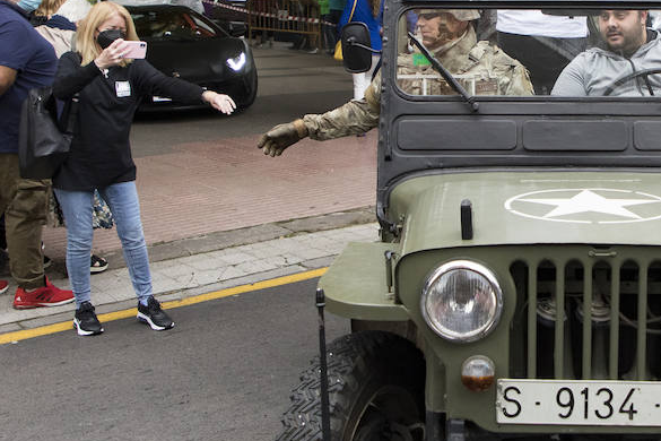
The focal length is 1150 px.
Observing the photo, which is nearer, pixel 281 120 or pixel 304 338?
pixel 304 338

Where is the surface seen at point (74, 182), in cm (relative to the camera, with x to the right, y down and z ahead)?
(-132, -21, 628)

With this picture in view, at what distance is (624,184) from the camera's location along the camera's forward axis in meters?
3.69

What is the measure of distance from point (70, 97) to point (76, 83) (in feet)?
0.43

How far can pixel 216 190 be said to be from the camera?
1035cm

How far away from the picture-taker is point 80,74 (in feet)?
19.8

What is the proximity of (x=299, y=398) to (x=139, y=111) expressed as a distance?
11.5 metres

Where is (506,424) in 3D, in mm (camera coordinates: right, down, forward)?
(494, 571, 3241)

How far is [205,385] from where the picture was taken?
581 cm

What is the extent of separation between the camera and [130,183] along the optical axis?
21.3 ft

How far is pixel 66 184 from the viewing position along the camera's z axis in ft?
20.7

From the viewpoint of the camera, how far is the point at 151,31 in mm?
14775

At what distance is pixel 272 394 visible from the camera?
5649 mm

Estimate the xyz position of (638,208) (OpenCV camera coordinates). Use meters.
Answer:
(0.92, -0.03, 3.37)

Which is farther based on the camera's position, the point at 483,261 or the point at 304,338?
the point at 304,338

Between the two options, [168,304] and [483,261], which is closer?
[483,261]

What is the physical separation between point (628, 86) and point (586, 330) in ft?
4.01

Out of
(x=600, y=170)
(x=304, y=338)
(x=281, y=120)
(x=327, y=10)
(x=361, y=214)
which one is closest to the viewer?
(x=600, y=170)

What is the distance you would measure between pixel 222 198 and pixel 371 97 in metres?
5.37

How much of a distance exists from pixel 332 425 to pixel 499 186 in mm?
930

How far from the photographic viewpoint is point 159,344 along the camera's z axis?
6.48 m

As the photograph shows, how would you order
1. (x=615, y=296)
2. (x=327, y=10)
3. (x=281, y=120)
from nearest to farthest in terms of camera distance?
(x=615, y=296), (x=281, y=120), (x=327, y=10)

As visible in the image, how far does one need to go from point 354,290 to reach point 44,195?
388 cm
